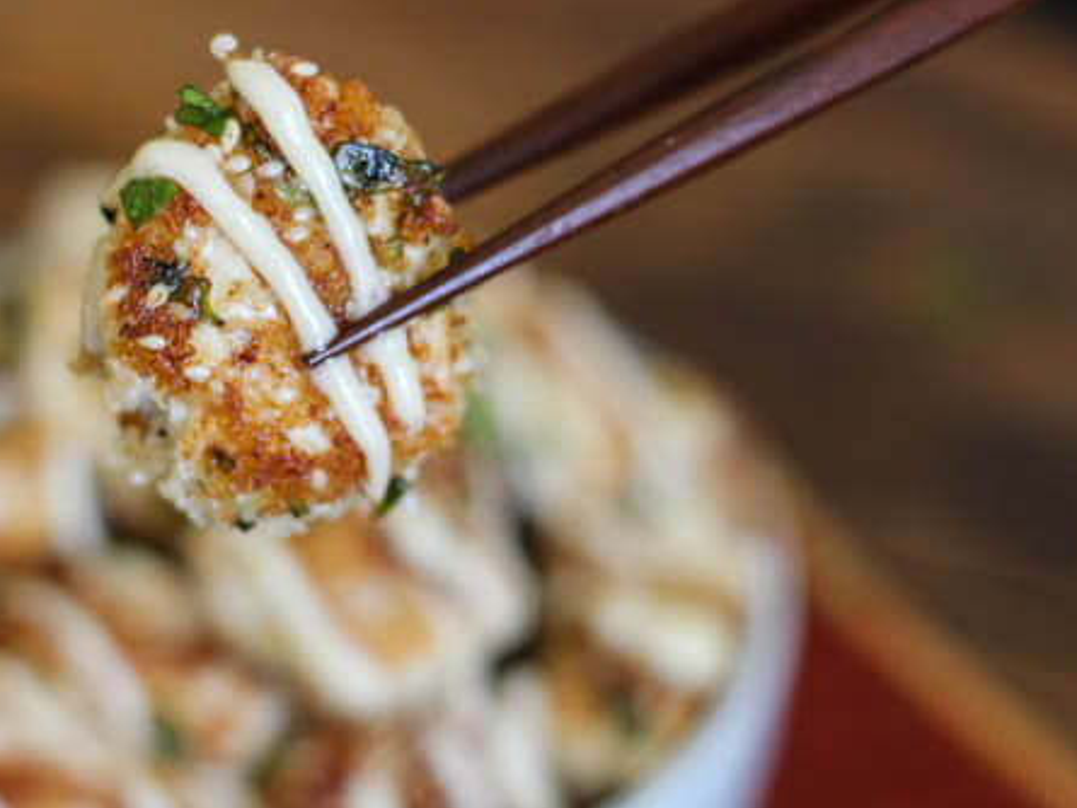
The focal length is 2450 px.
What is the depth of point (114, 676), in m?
0.293
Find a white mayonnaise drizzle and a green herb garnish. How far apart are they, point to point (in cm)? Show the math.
White mayonnaise drizzle: pixel (337, 218), depth ≈ 21.8 cm
Green herb garnish: pixel (383, 170), depth ≈ 22.1 cm
Gap across the image ≈ 0.6 cm
Depth gap = 22.1 - 21.8 = 0.3 cm
Total distance = sqrt(gap across the image^2 + depth gap^2) = sqrt(0.6^2 + 0.3^2) = 0.7 cm
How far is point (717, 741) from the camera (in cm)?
29.1
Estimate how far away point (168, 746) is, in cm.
29.5
